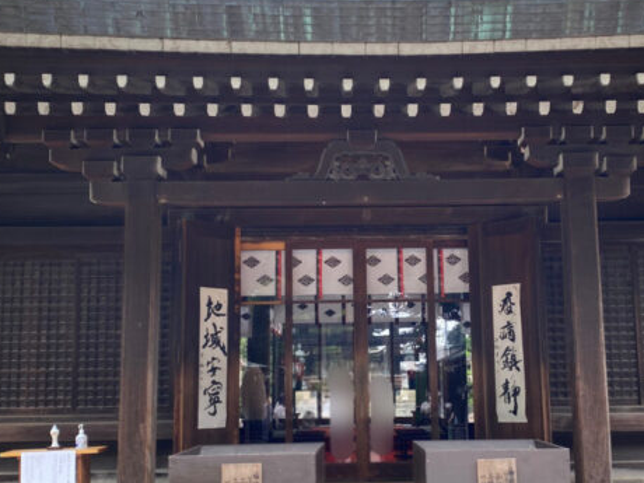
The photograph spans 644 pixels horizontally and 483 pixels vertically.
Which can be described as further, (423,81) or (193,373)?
(193,373)

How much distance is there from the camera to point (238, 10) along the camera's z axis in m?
4.73

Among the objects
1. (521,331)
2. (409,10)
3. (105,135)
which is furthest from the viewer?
(521,331)

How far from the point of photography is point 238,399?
718cm

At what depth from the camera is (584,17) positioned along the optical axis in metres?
4.59

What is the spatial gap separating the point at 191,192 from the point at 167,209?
1486 mm

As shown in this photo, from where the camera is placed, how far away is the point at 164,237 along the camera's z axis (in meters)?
7.10

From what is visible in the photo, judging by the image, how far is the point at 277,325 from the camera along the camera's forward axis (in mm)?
7724

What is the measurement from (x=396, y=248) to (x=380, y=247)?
180 mm

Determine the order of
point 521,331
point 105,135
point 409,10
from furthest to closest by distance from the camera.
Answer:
point 521,331, point 105,135, point 409,10

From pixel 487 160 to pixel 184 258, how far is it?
2981mm

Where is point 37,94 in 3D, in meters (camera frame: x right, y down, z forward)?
(-2.03, -1.05, 5.31)

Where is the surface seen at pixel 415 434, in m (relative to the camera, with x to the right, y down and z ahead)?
(1.02, 2.10, 7.56)

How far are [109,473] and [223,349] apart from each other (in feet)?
5.37

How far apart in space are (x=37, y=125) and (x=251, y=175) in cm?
196

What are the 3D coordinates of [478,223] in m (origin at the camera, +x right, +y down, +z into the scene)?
(1.60, -0.18, 7.15)

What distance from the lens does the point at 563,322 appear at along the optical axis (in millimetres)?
6999

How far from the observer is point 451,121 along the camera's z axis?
5.63 m

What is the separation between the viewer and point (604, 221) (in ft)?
22.9

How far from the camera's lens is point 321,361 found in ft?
25.2

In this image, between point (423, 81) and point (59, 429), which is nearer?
point (423, 81)

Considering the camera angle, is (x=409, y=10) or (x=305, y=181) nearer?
(x=409, y=10)

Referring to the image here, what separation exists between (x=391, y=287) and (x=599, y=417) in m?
2.77
